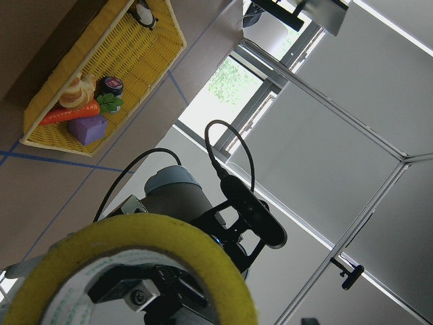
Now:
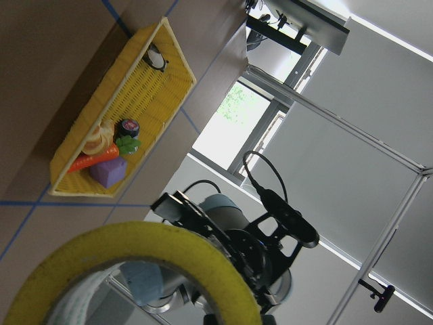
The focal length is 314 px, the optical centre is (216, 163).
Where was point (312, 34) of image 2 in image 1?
[311, 9]
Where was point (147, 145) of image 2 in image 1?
[130, 107]
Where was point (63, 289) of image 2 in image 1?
on the gripper
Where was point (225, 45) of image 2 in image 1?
[220, 13]
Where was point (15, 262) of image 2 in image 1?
out of view
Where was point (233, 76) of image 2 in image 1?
[226, 48]
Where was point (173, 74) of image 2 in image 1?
[162, 35]
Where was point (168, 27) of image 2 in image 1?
out of view
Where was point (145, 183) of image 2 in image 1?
[127, 148]
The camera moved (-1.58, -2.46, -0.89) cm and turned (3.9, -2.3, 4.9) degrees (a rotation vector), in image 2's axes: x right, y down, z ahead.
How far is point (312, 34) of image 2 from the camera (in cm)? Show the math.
In image 1: (311, 9)
Lens distortion: small
Without the rotation = (311, 9) rotated by (-3.9, 2.3, -4.9) degrees = (309, 25)
Shift in y = 25 - 34 = -9 px, too small to triangulate
Depth by eye ~ 113.1 cm
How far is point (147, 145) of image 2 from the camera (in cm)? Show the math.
In image 1: (130, 107)
Lens distortion: small
Without the rotation = (130, 107) rotated by (-3.9, 2.3, -4.9) degrees = (141, 136)
Shift in y = 136 - 145 = -9 px, too small to triangulate
Depth by eye ~ 86.1 cm
